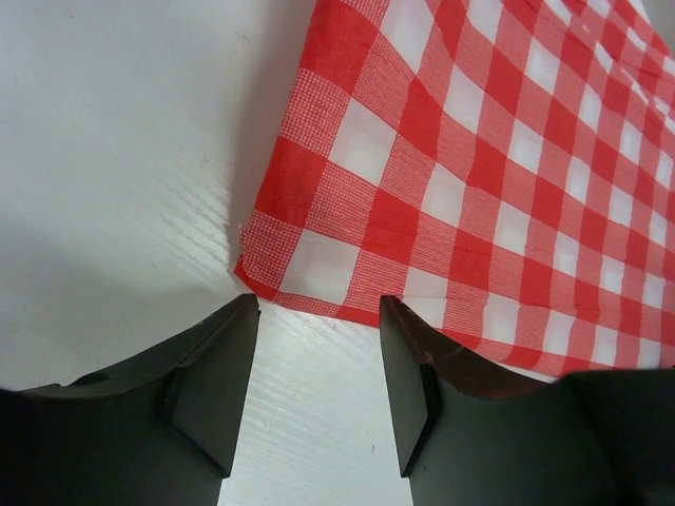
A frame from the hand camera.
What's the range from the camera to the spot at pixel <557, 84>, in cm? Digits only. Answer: 27.5
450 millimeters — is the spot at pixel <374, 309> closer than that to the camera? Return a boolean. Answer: True
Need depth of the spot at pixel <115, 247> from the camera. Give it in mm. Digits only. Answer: 150
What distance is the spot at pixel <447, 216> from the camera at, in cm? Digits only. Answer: 21.8
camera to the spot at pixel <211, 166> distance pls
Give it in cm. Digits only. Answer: 16.6
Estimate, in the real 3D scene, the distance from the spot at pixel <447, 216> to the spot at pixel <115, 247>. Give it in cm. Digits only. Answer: 15.6
